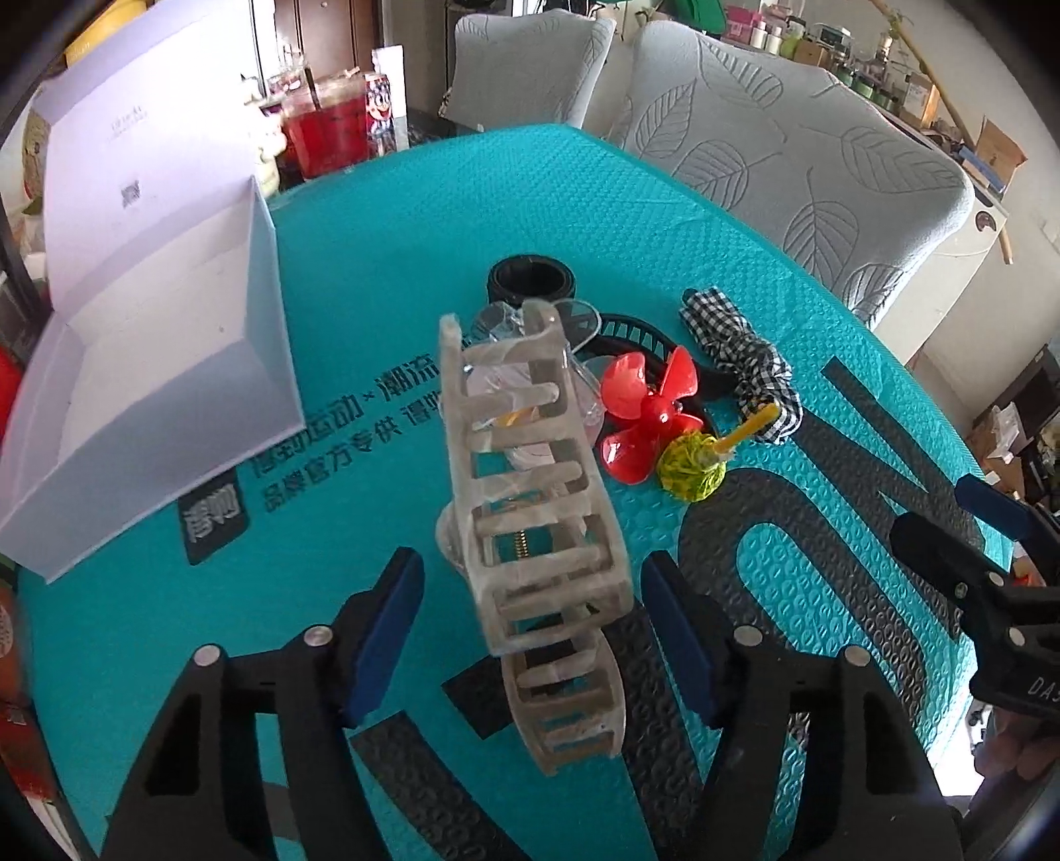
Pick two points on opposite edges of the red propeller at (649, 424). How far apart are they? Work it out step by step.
Actual size ≈ 4.1 cm
Edge pixels: (642, 354), (654, 466)
Size in the image = √((654 - 642)² + (466 - 354)²) = 113 px
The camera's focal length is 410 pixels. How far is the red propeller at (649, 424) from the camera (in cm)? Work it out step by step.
Distance from the camera = focal length × actual size / size in the image = 410 × 4.1 / 113 = 14.9 cm
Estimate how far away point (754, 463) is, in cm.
16.0
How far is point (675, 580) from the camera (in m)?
0.093
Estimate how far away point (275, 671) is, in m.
0.062
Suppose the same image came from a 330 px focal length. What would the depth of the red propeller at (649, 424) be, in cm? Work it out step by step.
Distance from the camera = focal length × actual size / size in the image = 330 × 4.1 / 113 = 12.0 cm
